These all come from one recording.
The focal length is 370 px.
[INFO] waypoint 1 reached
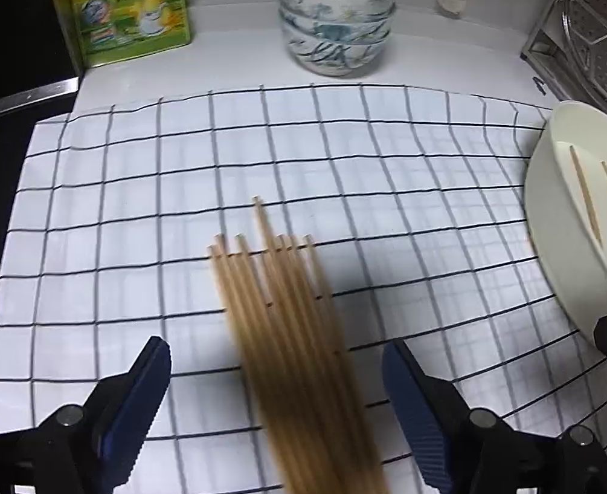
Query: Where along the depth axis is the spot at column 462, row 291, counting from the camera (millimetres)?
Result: 269 mm.
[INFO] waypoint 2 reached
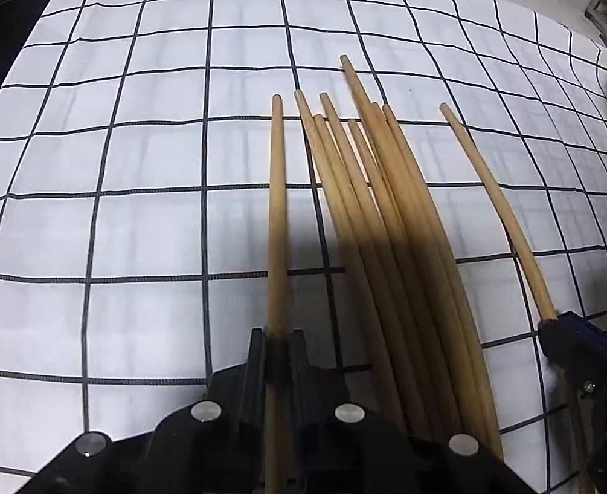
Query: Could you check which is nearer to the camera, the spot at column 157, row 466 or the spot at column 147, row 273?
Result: The spot at column 157, row 466.
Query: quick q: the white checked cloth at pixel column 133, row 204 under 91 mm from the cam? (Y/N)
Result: N.
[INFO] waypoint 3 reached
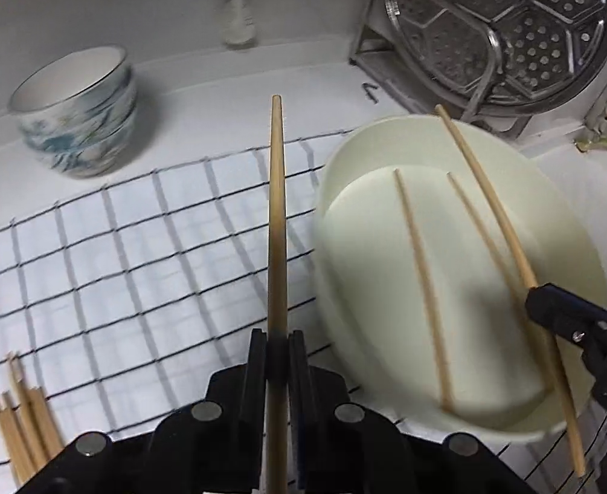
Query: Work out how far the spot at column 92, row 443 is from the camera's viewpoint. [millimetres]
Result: 61 mm.
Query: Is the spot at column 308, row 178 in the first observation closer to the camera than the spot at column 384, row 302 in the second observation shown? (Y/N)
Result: N.
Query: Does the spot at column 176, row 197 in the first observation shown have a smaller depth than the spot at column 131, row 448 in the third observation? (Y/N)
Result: N.
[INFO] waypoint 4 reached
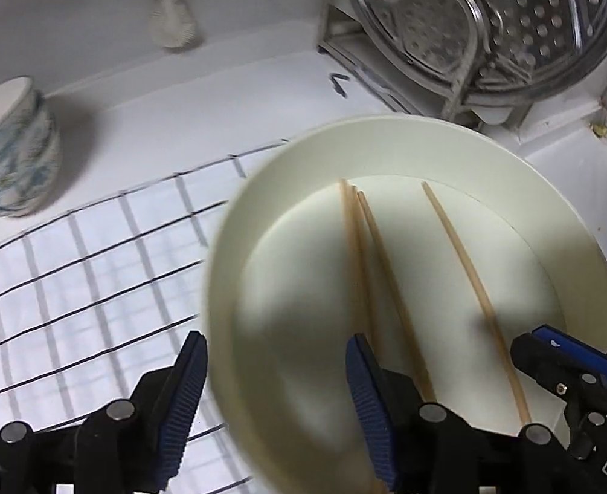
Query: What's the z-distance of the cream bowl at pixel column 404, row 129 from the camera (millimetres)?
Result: 268 mm.
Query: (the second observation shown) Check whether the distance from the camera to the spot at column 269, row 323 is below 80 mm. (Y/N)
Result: N.
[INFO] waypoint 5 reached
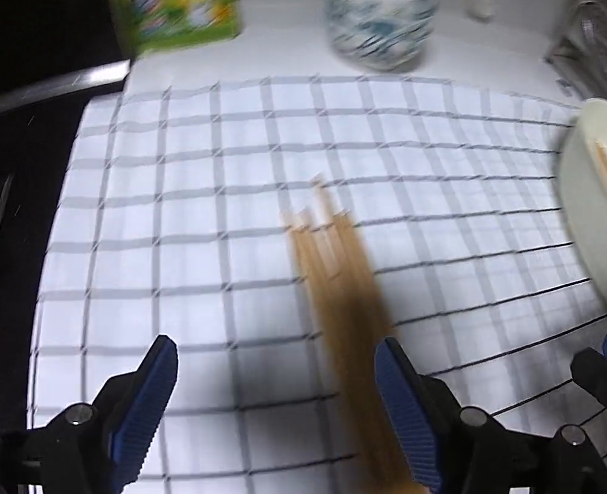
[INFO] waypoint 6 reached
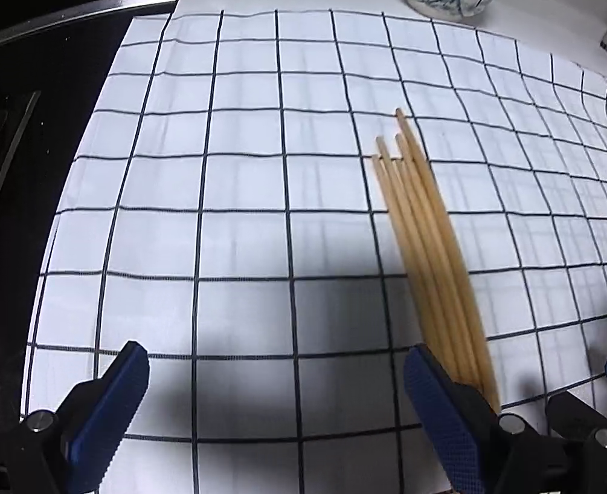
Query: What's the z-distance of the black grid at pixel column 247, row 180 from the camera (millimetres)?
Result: 209 mm.
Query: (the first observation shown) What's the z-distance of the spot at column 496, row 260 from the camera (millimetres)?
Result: 289 mm.
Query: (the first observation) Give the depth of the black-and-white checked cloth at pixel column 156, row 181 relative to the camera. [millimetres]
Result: 274 mm.
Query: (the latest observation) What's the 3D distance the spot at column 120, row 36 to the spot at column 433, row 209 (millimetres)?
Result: 309 mm.
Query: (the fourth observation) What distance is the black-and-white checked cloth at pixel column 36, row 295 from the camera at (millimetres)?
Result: 237 mm.
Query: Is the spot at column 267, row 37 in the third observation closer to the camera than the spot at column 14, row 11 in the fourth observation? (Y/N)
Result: N.
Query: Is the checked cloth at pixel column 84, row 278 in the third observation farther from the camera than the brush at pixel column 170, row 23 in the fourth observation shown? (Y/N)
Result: N.
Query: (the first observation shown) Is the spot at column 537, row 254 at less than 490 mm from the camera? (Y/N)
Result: Y.
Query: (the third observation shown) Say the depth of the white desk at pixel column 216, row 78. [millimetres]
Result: 436 mm.
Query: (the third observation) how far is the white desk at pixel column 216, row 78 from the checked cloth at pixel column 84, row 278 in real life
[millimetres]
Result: 308 mm.
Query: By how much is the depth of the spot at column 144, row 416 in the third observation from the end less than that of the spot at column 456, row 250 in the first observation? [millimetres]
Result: 213 mm.
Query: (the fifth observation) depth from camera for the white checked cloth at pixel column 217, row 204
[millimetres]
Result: 270 mm.
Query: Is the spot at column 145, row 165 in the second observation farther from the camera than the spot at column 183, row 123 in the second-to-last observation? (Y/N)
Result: N.
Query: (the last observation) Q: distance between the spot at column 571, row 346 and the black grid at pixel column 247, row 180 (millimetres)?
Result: 229 mm.
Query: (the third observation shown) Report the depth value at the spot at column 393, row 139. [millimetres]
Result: 332 mm.
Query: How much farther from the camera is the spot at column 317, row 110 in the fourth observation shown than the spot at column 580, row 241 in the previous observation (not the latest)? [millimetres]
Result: 106 mm.
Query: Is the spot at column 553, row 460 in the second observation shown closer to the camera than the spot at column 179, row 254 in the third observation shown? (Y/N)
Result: Y.
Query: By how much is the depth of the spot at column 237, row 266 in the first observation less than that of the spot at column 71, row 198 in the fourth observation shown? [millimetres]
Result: 42 mm.
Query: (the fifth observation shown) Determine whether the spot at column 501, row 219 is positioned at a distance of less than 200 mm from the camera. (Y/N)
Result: N.
